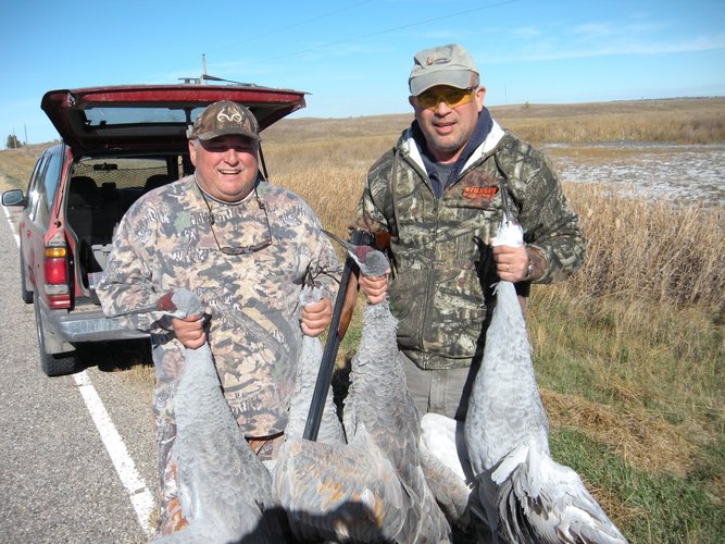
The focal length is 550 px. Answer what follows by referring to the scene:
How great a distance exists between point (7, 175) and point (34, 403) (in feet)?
101

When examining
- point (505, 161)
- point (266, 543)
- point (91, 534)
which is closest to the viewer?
point (266, 543)

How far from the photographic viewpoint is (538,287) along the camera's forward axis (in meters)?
7.82

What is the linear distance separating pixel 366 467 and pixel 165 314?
43.5 inches

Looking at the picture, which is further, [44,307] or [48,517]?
[44,307]

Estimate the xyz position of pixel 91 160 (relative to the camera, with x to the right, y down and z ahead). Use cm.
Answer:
(-298, -123, 606)

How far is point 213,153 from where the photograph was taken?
2688 millimetres

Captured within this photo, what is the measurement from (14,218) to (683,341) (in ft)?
67.3

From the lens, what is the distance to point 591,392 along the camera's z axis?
16.5 feet

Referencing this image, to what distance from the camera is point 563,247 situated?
277 centimetres

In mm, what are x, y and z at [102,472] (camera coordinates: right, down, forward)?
(-2068, 1596, 4387)

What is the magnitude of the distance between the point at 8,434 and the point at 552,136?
46454mm

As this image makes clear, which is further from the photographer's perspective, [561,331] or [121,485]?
[561,331]

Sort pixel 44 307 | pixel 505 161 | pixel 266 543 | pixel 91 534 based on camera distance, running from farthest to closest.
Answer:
pixel 44 307 → pixel 91 534 → pixel 505 161 → pixel 266 543

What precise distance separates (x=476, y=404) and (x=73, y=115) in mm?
4162

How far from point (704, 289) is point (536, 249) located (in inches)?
209

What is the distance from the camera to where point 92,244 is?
6629mm

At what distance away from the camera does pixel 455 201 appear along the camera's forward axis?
9.46 ft

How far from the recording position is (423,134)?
10.1 ft

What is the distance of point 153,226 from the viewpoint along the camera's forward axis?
2695mm

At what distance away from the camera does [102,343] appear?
7367 millimetres

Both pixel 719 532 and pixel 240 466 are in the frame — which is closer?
pixel 240 466

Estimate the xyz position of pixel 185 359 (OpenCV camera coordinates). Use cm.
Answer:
(-83, 41, 257)
